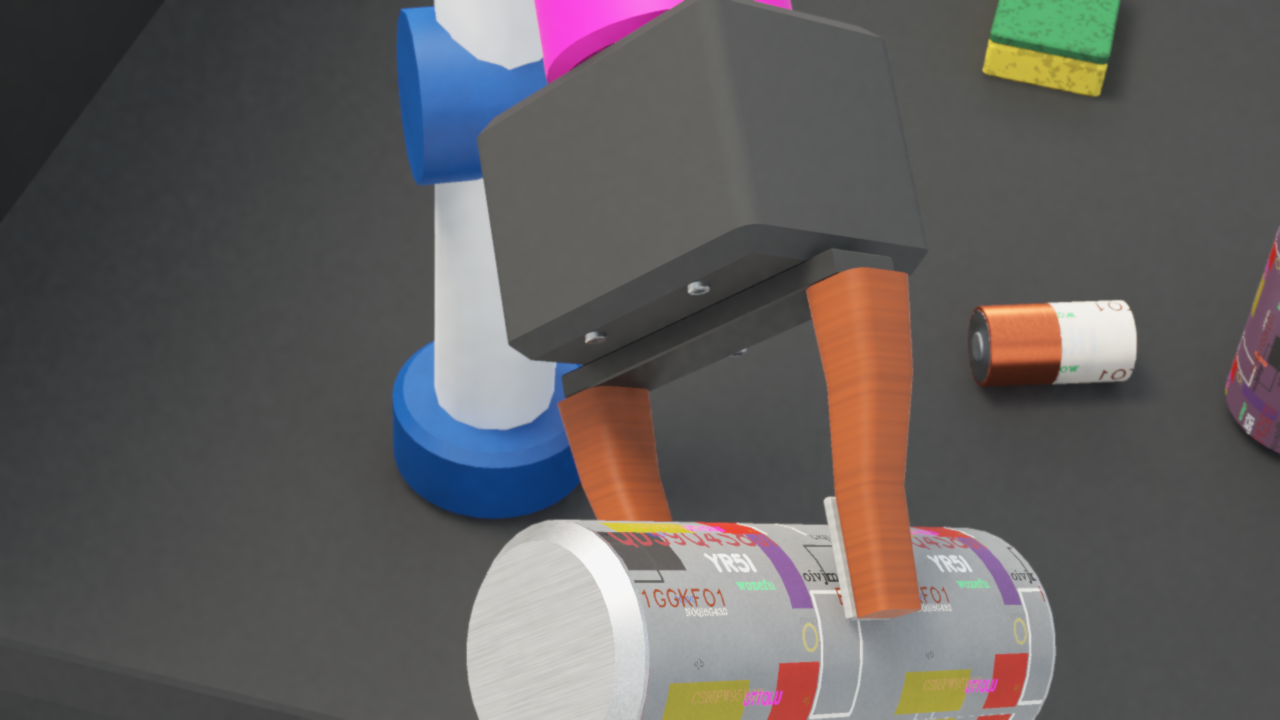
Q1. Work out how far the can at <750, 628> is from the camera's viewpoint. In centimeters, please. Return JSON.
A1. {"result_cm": 43.2}

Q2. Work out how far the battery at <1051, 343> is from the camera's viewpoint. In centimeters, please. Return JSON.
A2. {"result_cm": 88.5}

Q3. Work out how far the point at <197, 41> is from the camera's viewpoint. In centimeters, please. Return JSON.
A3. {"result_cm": 104.7}

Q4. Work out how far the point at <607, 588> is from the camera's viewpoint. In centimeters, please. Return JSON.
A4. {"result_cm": 41.6}

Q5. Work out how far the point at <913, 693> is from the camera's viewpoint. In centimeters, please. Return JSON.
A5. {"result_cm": 46.5}

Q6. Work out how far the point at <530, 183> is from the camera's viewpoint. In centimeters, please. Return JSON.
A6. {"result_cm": 49.9}

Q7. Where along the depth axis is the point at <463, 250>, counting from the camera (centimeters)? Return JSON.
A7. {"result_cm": 76.4}

